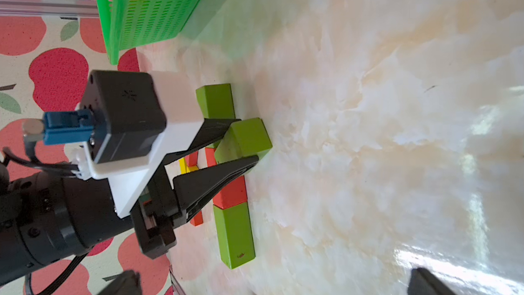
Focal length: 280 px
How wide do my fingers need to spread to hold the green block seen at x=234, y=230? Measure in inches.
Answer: My estimate is 1.4 inches.
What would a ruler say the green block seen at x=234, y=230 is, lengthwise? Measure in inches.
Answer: Looks like 2.3 inches.
